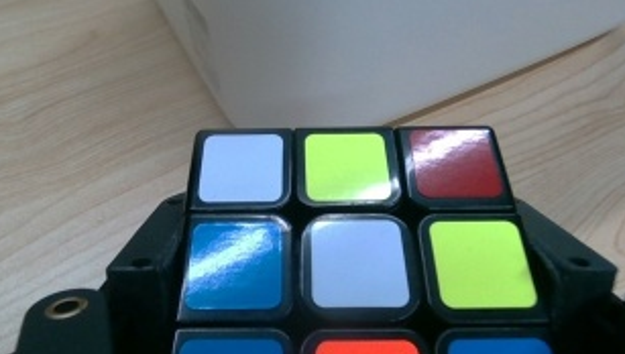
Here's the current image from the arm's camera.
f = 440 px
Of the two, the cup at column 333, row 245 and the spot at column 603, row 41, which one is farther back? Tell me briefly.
I don't see the cup anywhere in the frame.
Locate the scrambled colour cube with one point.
column 355, row 277
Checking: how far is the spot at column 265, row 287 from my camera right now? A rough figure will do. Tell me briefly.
About 3 inches from the camera.
